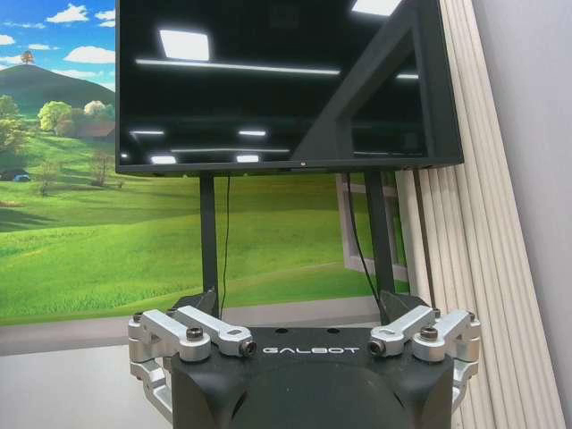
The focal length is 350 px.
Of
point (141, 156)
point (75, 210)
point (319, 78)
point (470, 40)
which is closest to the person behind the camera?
point (141, 156)

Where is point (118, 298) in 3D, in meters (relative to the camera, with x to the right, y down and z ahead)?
(-0.501, 0.250, 1.072)

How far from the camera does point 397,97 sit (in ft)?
3.31

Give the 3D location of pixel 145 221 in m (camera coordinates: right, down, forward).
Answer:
(-0.436, 0.012, 1.119)

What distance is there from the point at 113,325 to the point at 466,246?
1.10 m

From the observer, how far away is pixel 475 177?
1.10 meters

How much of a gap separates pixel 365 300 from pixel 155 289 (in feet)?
2.19

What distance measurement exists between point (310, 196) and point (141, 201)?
0.55 m

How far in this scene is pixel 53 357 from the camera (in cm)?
102.7

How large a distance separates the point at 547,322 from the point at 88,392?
1.38m

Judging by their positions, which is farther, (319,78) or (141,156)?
(319,78)

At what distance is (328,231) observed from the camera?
1168 millimetres

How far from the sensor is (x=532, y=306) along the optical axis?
1039 millimetres

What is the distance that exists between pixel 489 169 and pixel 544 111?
0.21 metres

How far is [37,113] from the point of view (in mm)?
1145

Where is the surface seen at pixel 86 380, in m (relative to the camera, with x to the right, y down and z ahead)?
(-0.576, 0.480, 1.026)

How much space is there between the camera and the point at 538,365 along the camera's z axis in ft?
3.30

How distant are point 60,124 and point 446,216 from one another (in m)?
1.27

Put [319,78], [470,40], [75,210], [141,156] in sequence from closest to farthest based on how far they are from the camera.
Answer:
[141,156] → [319,78] → [75,210] → [470,40]

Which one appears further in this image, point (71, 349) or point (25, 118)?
point (25, 118)

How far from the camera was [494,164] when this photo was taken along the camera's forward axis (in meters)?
1.11

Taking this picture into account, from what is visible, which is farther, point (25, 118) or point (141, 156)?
point (25, 118)

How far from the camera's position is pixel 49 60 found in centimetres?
118.0
